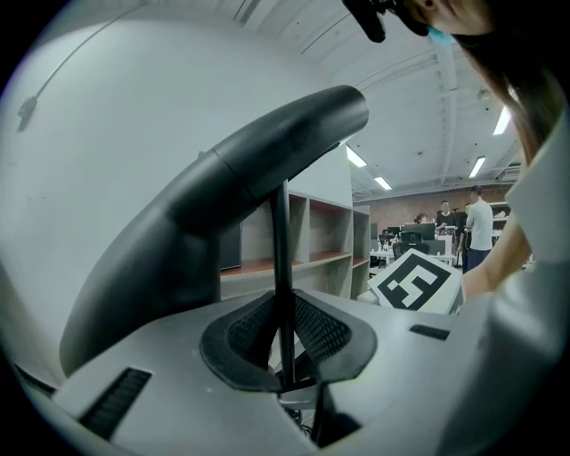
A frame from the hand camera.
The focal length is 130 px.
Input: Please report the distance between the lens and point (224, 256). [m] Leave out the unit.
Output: 0.294
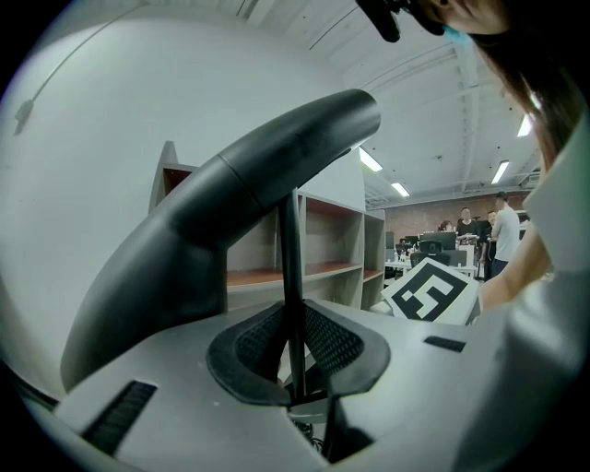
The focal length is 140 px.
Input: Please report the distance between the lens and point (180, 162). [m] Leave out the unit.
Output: 0.298
